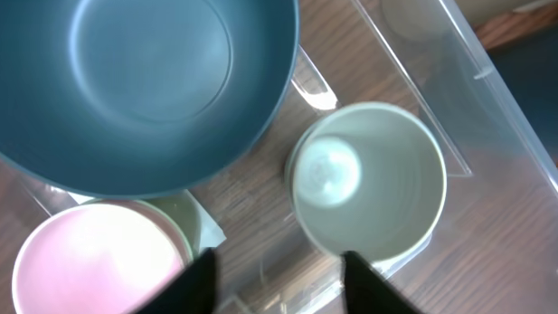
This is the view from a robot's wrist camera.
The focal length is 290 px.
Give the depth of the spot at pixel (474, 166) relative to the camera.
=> 26.3 cm.
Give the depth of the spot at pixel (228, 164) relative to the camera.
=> 15.3 cm.
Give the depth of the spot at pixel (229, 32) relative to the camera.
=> 19.9 cm.
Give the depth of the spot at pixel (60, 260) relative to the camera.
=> 13.2 cm.
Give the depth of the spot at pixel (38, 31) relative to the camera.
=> 16.9 cm.
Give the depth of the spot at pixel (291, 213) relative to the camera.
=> 25.1 cm.
